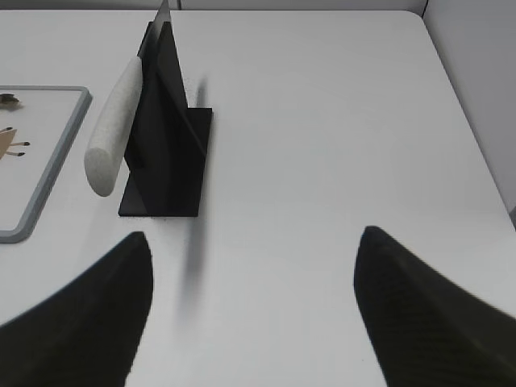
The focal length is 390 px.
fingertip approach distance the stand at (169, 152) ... 11 inches
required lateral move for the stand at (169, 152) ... Left
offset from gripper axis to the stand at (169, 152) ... Left 3 inches and down 3 inches
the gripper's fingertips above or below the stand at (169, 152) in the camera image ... Below
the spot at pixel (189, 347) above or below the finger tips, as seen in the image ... Below
